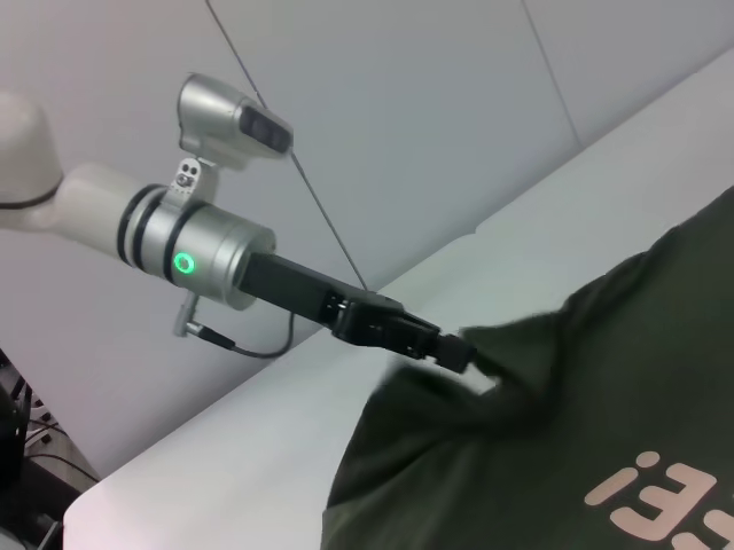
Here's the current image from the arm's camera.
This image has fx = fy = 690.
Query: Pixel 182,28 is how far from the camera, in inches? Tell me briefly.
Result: The z-distance from the camera to pixel 182,28 is 31.5 inches.
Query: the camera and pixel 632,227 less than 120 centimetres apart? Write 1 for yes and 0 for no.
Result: 1
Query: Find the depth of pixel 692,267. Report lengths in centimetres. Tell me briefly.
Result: The distance between the lens and pixel 692,267 is 57.1 centimetres.
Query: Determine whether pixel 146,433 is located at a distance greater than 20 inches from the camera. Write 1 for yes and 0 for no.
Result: 1
